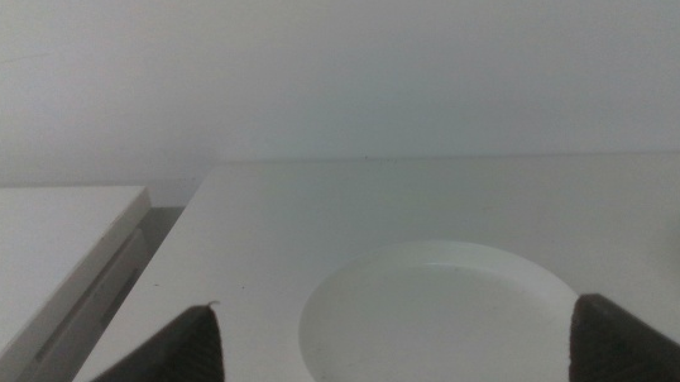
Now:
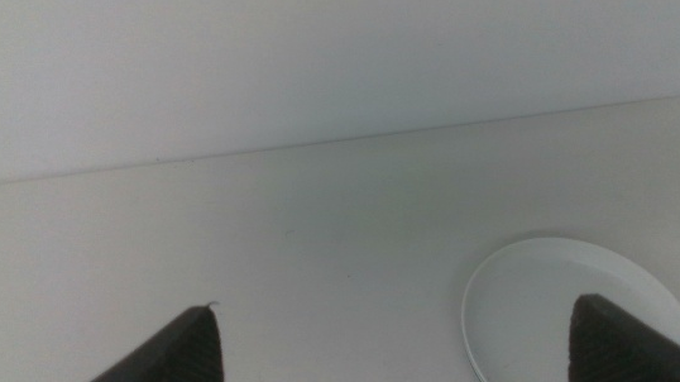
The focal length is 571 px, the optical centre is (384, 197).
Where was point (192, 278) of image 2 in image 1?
[380, 226]
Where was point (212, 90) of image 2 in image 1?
[417, 83]
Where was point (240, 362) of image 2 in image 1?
[426, 283]
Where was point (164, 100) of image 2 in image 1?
[374, 89]
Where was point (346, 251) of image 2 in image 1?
[538, 222]
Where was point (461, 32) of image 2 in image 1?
[663, 41]
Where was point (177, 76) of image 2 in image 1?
[390, 65]
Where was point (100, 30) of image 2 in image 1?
[338, 13]
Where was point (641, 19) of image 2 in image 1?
out of view
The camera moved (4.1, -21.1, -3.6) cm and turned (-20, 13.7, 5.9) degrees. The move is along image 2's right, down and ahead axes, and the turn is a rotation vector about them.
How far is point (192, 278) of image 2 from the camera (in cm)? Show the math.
Same point in image 1: (380, 226)
Lens distortion: small
Without the rotation = (380, 226) rotated by (20, -13.7, -5.9) degrees = (228, 26)
Shift in y = 26 − 278 = -252 px
Pixels from centre = 26 − 197 = -171 px
Depth = (focal length × move down − pixels from centre × move ahead) / shift = (571 × (-21.1) − (-171) × (-3.6)) / (-252) = (-12048.1 − 615.6) / (-252) = -12663.7 / (-252) = 50.3 cm
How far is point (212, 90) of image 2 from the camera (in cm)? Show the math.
Same point in image 1: (417, 83)
Lens distortion: small
Without the rotation = (417, 83) rotated by (20, -13.7, -5.9) degrees = (247, -151)
Shift in y = -151 − 90 = -241 px
Pixels from centre = -151 − 197 = -348 px
Depth = (focal length × move down − pixels from centre × move ahead) / shift = (571 × (-21.1) − (-348) × (-3.6)) / (-241) = (-12048.1 − 1252.8) / (-241) = -13300.9 / (-241) = 55.2 cm
